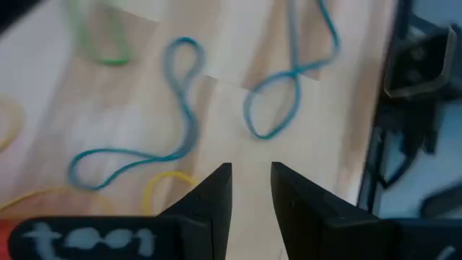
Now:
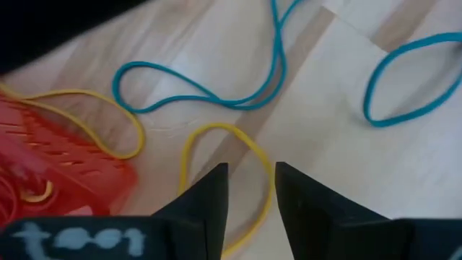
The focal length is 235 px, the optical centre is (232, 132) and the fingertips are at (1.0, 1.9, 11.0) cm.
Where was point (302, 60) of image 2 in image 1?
[203, 114]
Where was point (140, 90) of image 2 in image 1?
[94, 172]
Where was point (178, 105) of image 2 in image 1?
[128, 172]
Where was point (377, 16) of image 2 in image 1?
[241, 72]
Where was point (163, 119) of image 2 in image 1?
[121, 186]
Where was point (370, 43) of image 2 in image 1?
[242, 89]
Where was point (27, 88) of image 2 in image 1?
out of view
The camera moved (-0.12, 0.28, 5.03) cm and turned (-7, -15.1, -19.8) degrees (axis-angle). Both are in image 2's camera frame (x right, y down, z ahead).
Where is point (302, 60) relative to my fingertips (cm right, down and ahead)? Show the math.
In image 1: (203, 114)
Lens distortion: small
With the camera's turn undone = (203, 114) rotated by (7, 15.1, 19.8) degrees = (277, 87)
Parallax in y = 87 − 60 = 27 px
Pixels from centre = 87 − 132 = -45 px
Depth = (focal length × move down − pixels from centre × move ahead) / parallax = (235 × 0.28 − (-45) × 5.03) / 27 = (65.8 − (-226.35)) / 27 = 292.15 / 27 = 10.8 cm
Right of the camera = (x − centre x) × depth / focal length = (302 − 232) × 10.8 / 235 = 3.2 cm
Down from the camera = (y − centre y) × depth / focal length = (60 − 132) × 10.8 / 235 = -3.3 cm
From the fingertips = (right, down, depth) − fingertips = (3.2, -3.3, 10.8) − (1.0, 1.9, 11.0) = (2.2, -5.2, -0.2) cm
Between the fingers? no
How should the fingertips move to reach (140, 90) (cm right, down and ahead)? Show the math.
In image 1: (94, 172)
Lens distortion: small
With the camera's turn undone = (94, 172) rotated by (7, 15.1, 19.8) degrees = (167, 107)
Parallax in x = 167 − 140 = 27 px
Pixels from centre = 167 − 232 = -65 px
Depth = (focal length × move right − pixels from centre × move ahead) / parallax = (235 × (-0.12) − (-65) × 5.03) / 27 = (-28.2 − (-326.95)) / 27 = 298.75 / 27 = 11.1 cm
Right of the camera = (x − centre x) × depth / focal length = (140 − 232) × 11.1 / 235 = -4.3 cm
Down from the camera = (y − centre y) × depth / focal length = (90 − 132) × 11.1 / 235 = -2.0 cm
From the fingertips = (right, down, depth) − fingertips = (-4.3, -2.0, 11.1) − (1.0, 1.9, 11.0) = (-5.3, -3.9, 0.1) cm
Between the fingers? no
